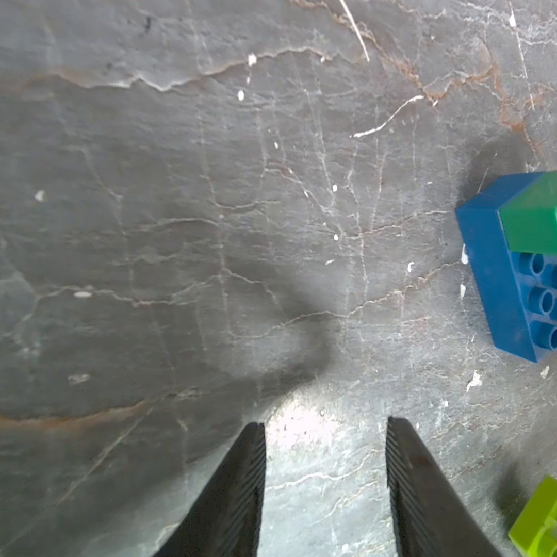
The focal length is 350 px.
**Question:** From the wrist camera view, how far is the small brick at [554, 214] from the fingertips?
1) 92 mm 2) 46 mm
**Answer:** 1

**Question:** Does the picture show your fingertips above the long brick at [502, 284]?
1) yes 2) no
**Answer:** 2

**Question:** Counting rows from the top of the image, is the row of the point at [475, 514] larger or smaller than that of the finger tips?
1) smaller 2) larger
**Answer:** 2

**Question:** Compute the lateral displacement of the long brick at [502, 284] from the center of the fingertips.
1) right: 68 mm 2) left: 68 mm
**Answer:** 1

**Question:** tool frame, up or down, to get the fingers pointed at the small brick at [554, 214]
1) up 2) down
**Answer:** 1

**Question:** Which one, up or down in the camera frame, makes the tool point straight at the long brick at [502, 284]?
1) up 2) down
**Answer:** 1

